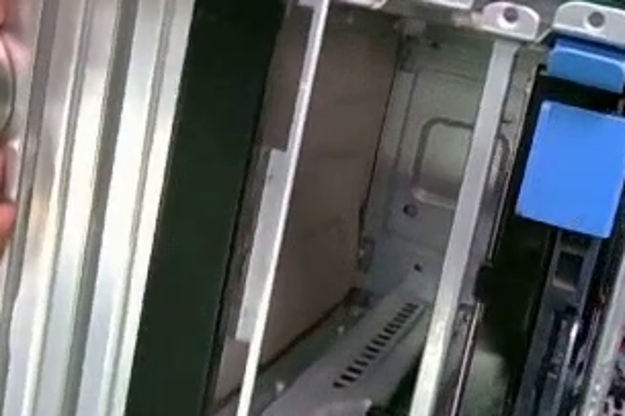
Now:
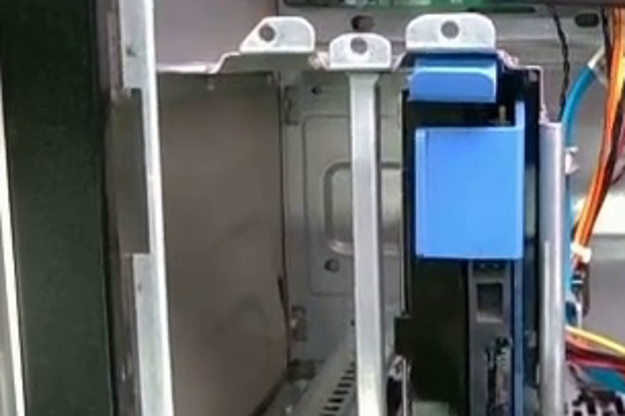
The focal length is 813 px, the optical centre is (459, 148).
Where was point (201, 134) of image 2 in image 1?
[332, 60]
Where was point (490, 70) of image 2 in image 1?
[624, 64]
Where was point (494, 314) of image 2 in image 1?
[569, 283]
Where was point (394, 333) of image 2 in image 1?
[475, 277]
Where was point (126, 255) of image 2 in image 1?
[265, 148]
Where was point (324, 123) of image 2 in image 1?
[435, 77]
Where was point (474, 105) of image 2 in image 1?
[601, 92]
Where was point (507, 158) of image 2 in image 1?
[617, 147]
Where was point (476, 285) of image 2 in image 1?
[560, 252]
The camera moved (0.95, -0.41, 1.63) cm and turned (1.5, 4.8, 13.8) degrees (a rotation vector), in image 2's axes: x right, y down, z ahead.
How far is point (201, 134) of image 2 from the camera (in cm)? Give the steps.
Same point in image 1: (332, 60)
Lens distortion: small
Corrected for the turn = (332, 60) rotated by (-1.5, -4.8, -13.8) degrees = (247, 121)
Shift in x = 247 - 201 = 46 px
Pixels from centre = 247 - 459 = -212 px
Depth = (focal length · move right - pixels from centre · move ahead) / shift = (813 · 0.95 - (-212) · 1.63) / 46 = (772.35 - (-345.56)) / 46 = 1117.91 / 46 = 24.3 cm
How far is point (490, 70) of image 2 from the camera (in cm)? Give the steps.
Same point in image 1: (624, 64)
Lens distortion: small
Corrected for the turn = (624, 64) rotated by (-1.5, -4.8, -13.8) degrees = (533, 58)
Shift in x = 533 - 490 = 43 px
Pixels from centre = 533 - 459 = 74 px
Depth = (focal length · move right - pixels from centre · move ahead) / shift = (813 · 0.95 - 74 · 1.63) / 43 = (772.35 - 120.62) / 43 = 651.73 / 43 = 15.2 cm
